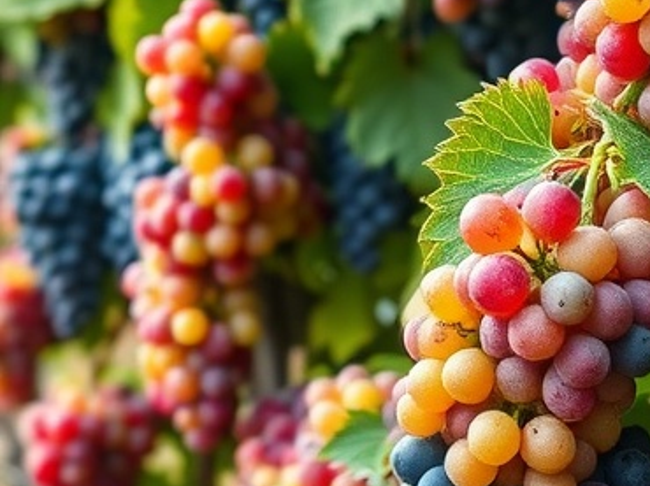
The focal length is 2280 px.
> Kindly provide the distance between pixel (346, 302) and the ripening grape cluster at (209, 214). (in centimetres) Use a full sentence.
The real-world distance between pixel (346, 302) and the ripening grape cluster at (209, 214) is approximately 10.9 centimetres.
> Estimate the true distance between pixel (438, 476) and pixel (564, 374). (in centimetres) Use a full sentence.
From pixel (438, 476) to pixel (564, 374) it is 5.1 centimetres.
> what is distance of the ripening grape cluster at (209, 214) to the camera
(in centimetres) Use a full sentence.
In camera coordinates, the ripening grape cluster at (209, 214) has a depth of 95.6 centimetres.
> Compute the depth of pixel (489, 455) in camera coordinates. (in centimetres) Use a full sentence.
From the lens, pixel (489, 455) is about 65.2 centimetres away.
